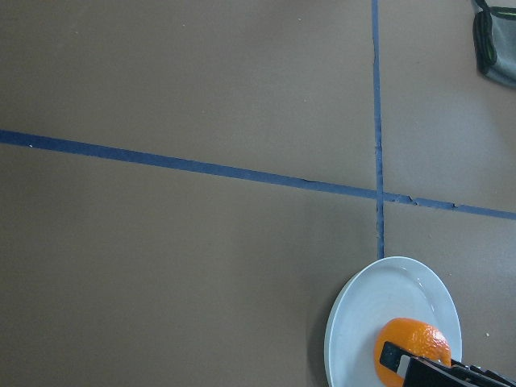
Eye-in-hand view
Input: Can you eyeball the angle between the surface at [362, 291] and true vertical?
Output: 77°
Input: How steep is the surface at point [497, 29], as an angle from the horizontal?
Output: 3°
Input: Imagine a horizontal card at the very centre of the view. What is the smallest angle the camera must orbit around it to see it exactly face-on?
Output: 28°
